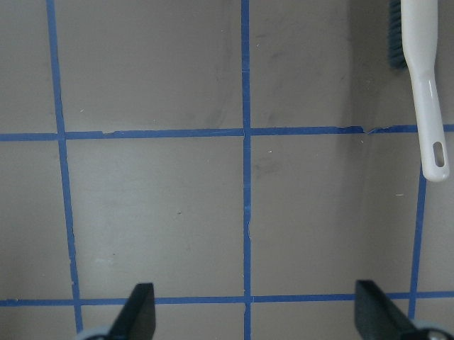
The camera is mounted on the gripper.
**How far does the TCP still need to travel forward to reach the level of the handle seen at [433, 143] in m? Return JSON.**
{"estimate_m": 0.204}

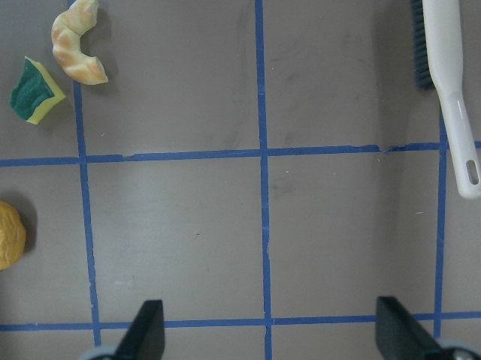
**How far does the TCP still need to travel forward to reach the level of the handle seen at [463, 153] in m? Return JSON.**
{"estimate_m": 0.231}

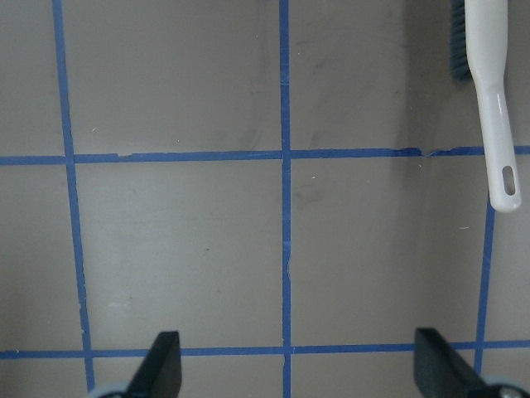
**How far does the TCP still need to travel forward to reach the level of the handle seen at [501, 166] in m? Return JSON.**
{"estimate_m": 0.207}

